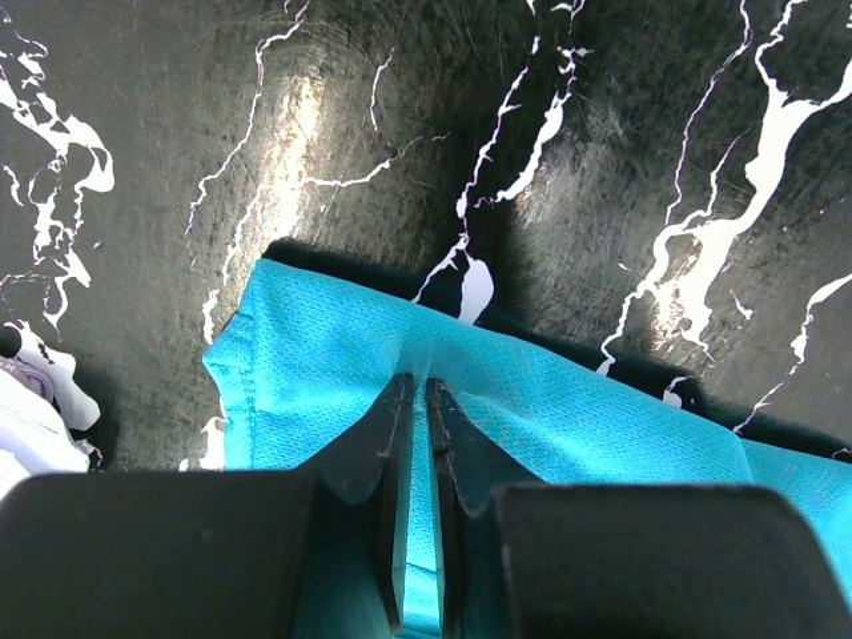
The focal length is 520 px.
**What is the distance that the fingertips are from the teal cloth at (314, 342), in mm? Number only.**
34

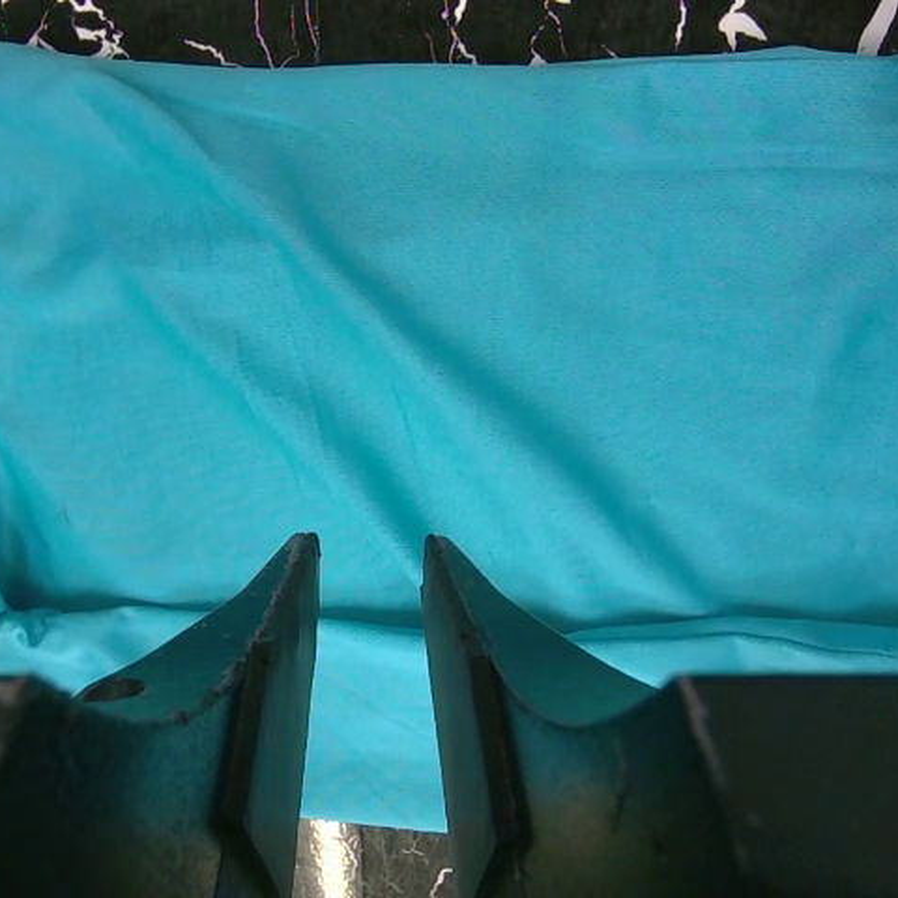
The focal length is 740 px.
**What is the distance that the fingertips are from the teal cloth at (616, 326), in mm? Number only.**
139

